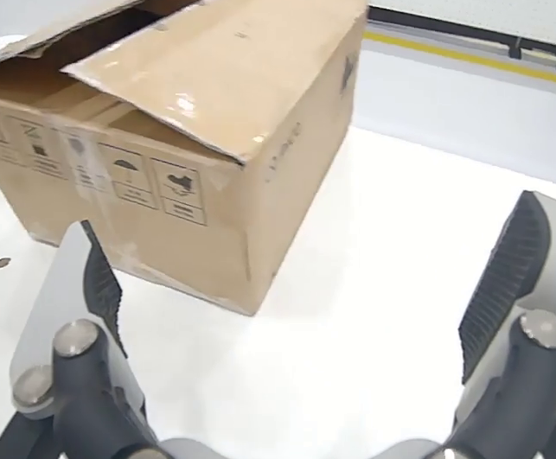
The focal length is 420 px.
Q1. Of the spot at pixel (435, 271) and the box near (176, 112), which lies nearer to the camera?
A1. The box near (176, 112).

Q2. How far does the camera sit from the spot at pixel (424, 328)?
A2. 34.8 centimetres.

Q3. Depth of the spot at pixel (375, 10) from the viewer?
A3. 223.6 centimetres.

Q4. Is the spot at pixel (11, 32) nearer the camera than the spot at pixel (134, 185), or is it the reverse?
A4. The spot at pixel (134, 185).

